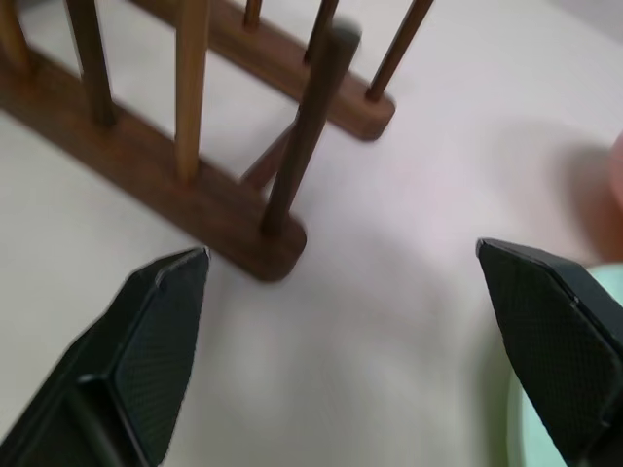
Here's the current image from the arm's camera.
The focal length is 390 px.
distance camera to the surface at (133,194)	157 millimeters.
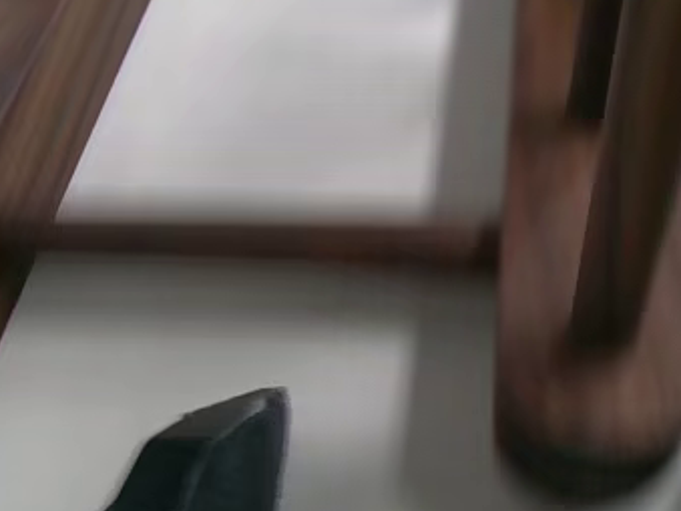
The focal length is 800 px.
distance camera to the surface at (459,57)	154 millimeters.
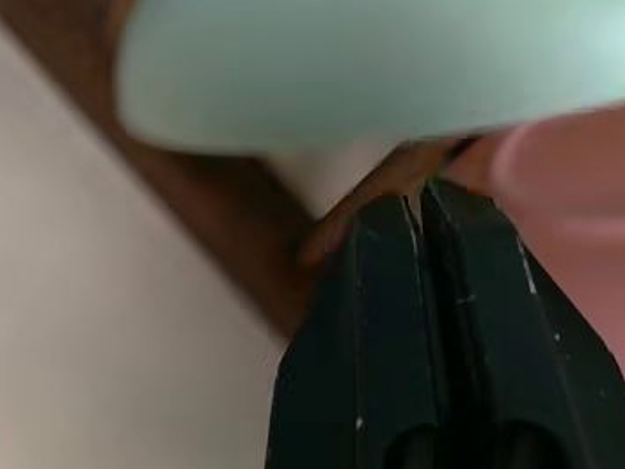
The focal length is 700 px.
distance camera to the surface at (387,343)	65 millimeters.
